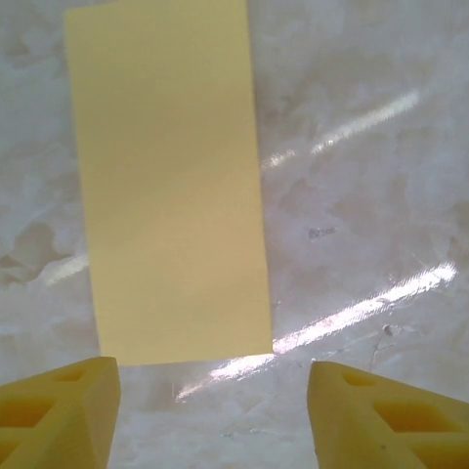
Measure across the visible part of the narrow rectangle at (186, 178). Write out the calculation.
Actual span ≈ 9.7 cm
Edge pixels: (82, 187), (258, 172)
Apparent span = √((258 - 82)² + (187 - 172)²) = 177 px
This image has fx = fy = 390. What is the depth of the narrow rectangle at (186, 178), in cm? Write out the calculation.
Distance = focal length · actual span / apparent span = 390 · 9.7 / 177 = 21.4 cm
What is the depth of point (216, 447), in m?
0.236
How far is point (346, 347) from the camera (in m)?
0.221
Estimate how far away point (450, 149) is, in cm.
20.1
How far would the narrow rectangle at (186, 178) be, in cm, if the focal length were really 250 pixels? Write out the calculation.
Distance = focal length · actual span / apparent span = 250 · 9.7 / 177 = 13.7 cm
